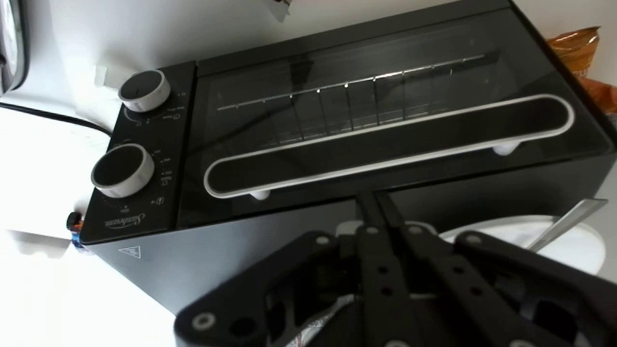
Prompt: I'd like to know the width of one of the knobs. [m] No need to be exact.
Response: About 0.04 metres.

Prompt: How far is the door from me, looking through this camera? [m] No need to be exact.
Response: About 0.28 metres.

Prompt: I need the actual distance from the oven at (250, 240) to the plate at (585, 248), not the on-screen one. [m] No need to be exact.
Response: About 0.23 metres.

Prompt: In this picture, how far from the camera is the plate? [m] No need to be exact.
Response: About 0.24 metres.

